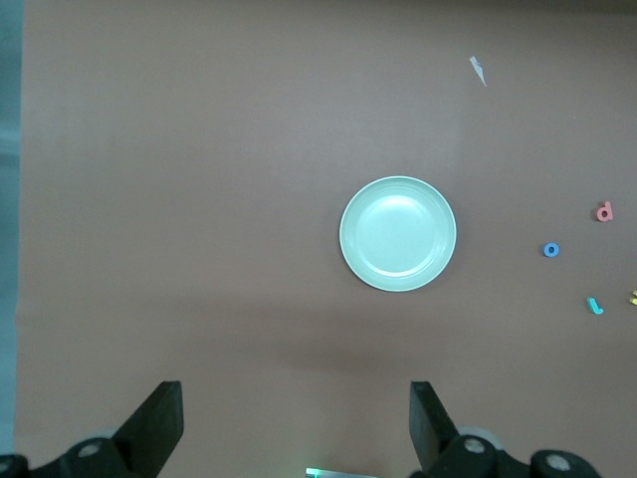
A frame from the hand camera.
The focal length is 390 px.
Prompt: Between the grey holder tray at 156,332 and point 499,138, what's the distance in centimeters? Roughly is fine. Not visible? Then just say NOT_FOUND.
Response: NOT_FOUND

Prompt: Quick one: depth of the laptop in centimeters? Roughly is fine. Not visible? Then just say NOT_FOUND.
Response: NOT_FOUND

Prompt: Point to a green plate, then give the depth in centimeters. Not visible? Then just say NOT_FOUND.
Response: 398,232, 67 cm

